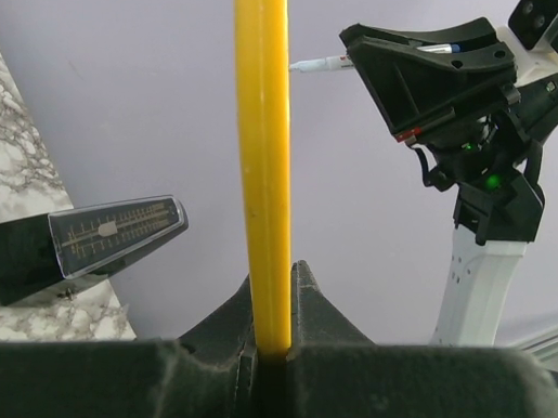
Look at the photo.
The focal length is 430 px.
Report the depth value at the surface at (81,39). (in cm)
I'd say 71.0 cm.
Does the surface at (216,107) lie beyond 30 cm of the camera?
yes
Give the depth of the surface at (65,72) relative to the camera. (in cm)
About 71.5 cm.
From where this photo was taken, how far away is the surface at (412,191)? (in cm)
Depth: 76.5 cm.
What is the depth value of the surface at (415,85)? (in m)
The camera is 0.300 m from the surface at (415,85).
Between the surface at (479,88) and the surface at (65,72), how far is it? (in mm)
About 661 mm apart.
